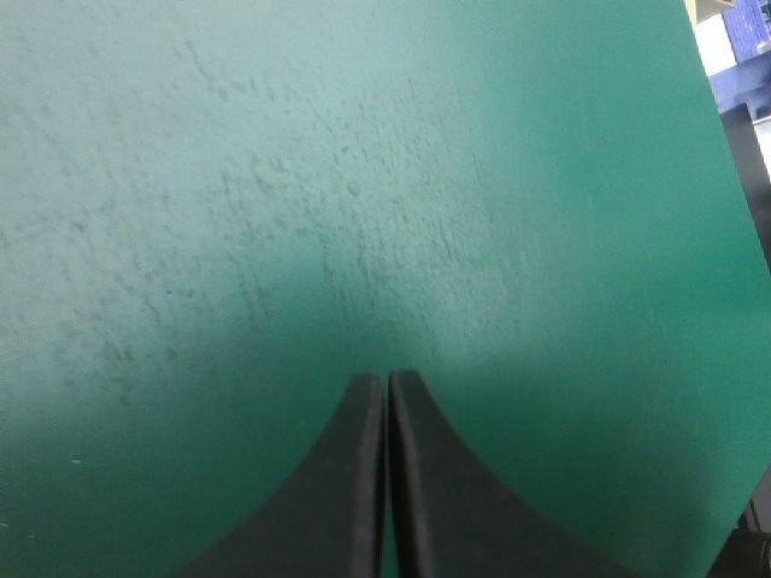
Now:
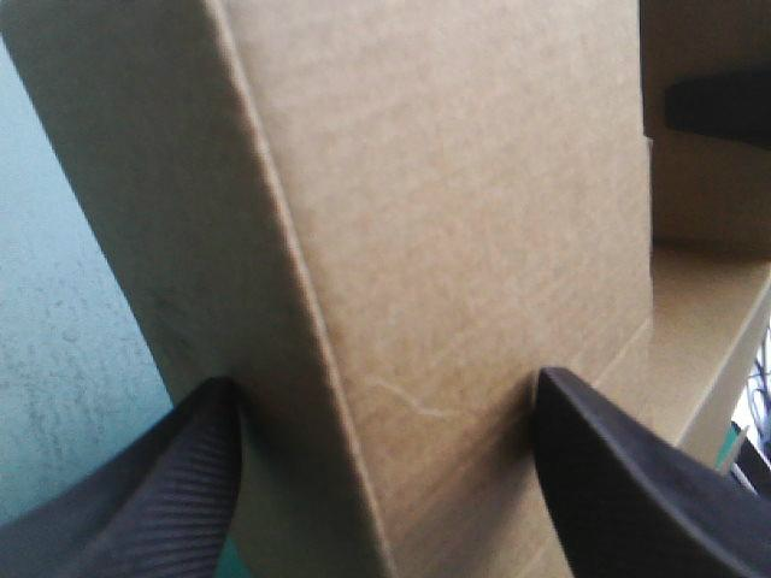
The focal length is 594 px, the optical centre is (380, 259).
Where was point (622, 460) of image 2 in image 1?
on the gripper
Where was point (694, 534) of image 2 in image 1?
on the gripper
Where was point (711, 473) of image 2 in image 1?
on the gripper
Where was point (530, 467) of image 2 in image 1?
on the gripper
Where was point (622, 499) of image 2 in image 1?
on the gripper
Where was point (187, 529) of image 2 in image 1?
on the gripper
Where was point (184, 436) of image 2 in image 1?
on the gripper
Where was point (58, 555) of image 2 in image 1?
on the gripper
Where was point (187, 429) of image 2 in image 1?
on the gripper
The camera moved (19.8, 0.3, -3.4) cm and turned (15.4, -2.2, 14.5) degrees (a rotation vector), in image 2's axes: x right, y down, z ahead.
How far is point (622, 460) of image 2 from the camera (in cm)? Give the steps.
Same point in image 1: it moves with the camera, so can't triangulate
Depth ≈ 8.3 cm
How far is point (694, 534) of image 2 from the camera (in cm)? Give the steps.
Same point in image 1: it moves with the camera, so can't triangulate
Depth ≈ 6.5 cm
